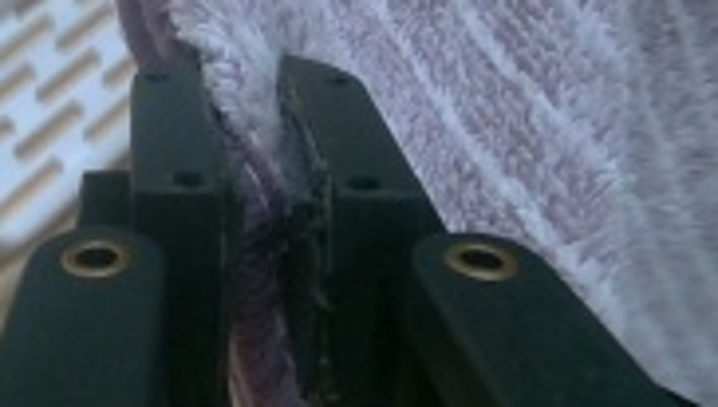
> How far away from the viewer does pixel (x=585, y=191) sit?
0.173 m.
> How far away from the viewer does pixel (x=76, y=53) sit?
0.221 m.
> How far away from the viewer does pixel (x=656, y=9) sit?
0.171 m.
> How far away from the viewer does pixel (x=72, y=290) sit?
0.068 m.
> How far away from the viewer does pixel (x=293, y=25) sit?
0.111 m.
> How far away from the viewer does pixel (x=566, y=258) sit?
0.176 m.
